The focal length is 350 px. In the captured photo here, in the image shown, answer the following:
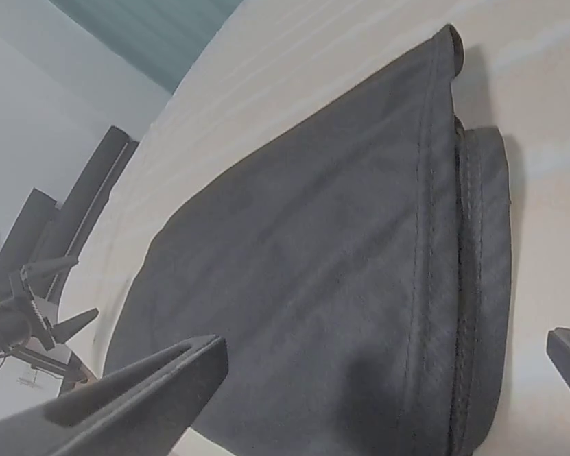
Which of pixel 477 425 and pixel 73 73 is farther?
pixel 73 73

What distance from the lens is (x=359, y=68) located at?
0.871ft

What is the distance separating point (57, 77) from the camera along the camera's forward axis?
2.13m

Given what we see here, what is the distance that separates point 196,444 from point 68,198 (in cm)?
235.8

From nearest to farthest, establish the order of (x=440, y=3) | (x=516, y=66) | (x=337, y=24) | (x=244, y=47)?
(x=516, y=66) < (x=440, y=3) < (x=337, y=24) < (x=244, y=47)

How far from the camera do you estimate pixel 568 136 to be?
0.11 meters

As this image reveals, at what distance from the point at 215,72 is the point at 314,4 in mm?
373

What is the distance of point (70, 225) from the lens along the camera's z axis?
215.6 cm

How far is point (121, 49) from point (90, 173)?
2.995 feet

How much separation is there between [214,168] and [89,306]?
0.41 m

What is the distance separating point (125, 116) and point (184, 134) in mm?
2073

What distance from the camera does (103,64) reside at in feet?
7.59

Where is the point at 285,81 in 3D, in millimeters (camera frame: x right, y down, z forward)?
(-4, -163, 384)

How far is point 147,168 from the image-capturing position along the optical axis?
801 millimetres

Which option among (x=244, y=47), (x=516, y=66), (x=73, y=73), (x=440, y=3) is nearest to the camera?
(x=516, y=66)

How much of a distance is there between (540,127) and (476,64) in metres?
0.07

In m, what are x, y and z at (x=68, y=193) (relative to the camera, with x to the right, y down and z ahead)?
(-1.440, -0.180, 2.261)

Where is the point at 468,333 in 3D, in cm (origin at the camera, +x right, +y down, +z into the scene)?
(5.9, 3.8, 10.8)

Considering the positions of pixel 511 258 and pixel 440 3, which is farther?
pixel 440 3

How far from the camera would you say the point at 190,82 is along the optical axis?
106.2 cm

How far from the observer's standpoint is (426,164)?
0.13 meters

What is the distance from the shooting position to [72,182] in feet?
7.47

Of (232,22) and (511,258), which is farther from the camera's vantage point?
(232,22)
